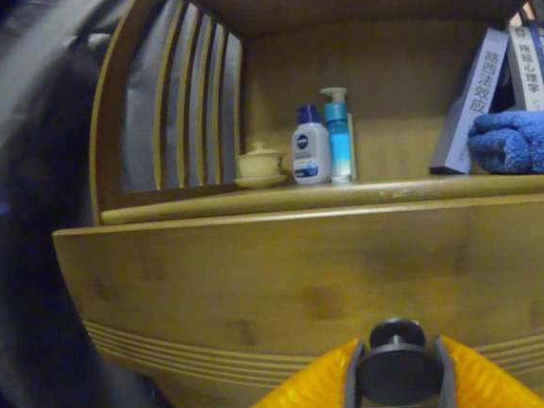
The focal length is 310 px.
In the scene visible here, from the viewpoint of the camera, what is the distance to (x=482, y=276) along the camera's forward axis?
12.6 centimetres

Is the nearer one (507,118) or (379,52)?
(507,118)

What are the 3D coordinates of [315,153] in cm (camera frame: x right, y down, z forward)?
(6.2, -8.6, 45.9)

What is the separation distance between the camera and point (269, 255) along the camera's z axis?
0.551 feet

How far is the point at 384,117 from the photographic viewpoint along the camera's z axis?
513mm

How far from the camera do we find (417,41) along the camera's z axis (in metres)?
0.477

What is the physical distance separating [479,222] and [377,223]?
0.052 meters

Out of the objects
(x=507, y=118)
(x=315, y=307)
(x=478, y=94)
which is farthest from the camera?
(x=478, y=94)

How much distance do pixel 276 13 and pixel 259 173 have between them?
348mm

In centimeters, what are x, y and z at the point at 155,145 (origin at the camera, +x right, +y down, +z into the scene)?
(-15.6, -8.4, 37.3)

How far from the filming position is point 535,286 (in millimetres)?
114

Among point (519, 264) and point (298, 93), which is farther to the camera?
point (298, 93)

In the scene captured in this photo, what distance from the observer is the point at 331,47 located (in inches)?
21.12

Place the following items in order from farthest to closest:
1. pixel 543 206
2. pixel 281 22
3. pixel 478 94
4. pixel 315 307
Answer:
pixel 281 22
pixel 478 94
pixel 315 307
pixel 543 206

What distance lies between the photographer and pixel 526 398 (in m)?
0.054

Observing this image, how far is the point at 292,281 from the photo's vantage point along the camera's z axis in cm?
16.5

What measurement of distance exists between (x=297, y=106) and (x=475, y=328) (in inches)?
20.89

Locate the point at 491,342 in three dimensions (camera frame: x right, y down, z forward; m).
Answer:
(0.114, 0.091, 0.124)

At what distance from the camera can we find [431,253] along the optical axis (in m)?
0.136

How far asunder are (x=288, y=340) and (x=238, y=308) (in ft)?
0.119

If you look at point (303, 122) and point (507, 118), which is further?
point (303, 122)

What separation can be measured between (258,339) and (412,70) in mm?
551

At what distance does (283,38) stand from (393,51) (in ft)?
0.746
